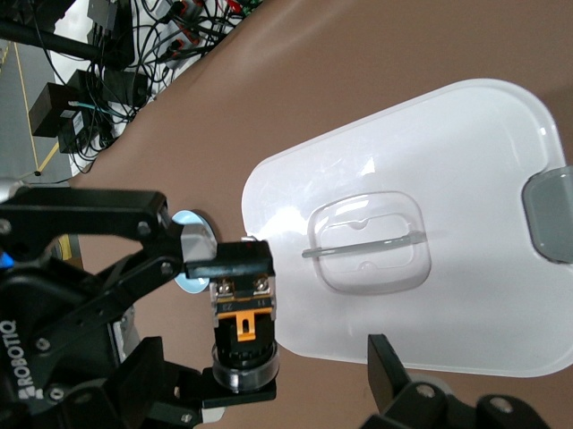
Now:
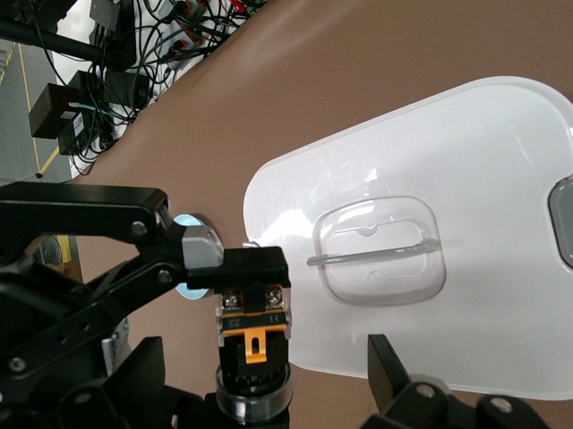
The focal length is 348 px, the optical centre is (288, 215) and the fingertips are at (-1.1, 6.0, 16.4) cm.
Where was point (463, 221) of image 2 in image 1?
[446, 214]
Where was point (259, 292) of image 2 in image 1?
[248, 280]
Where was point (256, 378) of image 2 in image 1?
[247, 354]
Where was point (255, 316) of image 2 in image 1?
[245, 301]
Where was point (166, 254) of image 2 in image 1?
[167, 249]
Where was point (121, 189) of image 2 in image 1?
[126, 194]
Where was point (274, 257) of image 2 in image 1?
[260, 250]
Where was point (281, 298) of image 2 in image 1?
[267, 285]
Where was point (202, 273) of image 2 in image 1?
[198, 265]
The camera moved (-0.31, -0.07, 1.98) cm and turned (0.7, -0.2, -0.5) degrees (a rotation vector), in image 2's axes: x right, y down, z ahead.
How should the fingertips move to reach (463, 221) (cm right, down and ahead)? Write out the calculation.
Match in image 1: (446, 214)
Lens distortion: small
Without the rotation = (446, 214) rotated by (-0.7, 0.2, 0.5) degrees = (447, 220)
Parallax in x = 447 − 463 = -16 px
Pixels from centre = 447 − 288 = 159 px
Depth = (focal length × move right − pixels from centre × move ahead) ÷ parallax = (348 × (-0.31) − 159 × 1.98) ÷ (-16) = (-107.88 − 314.82) ÷ (-16) = -422.7 ÷ (-16) = 26.4 cm
Right of the camera = (x − centre x) × depth ÷ focal length = (463 − 288) × 26.4 ÷ 348 = 13.3 cm
Down from the camera = (y − centre y) × depth ÷ focal length = (221 − 215) × 26.4 ÷ 348 = 0.5 cm
Offset = (right, down, depth) − fingertips = (13.3, 0.5, 26.4) − (-1.1, 6.0, 16.4) = (14.4, -5.5, 10.0) cm
Would the fingertips close on that exact spot? no
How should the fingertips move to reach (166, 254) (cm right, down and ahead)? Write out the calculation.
Match in image 1: (167, 249)
Lens distortion: small
Without the rotation = (167, 249) rotated by (-0.7, 0.2, 0.5) degrees = (168, 252)
Parallax in x = 168 − 166 = 2 px, too small to triangulate
Estimated depth ≈ 14.4 cm
Right of the camera = (x − centre x) × depth ÷ focal length = (166 − 288) × 14.4 ÷ 348 = -5.0 cm
Down from the camera = (y − centre y) × depth ÷ focal length = (254 − 215) × 14.4 ÷ 348 = 1.6 cm
Offset = (right, down, depth) − fingertips = (-5.0, 1.6, 14.4) − (-1.1, 6.0, 16.4) = (-3.9, -4.4, -2.0) cm
Would the fingertips close on that exact spot? no
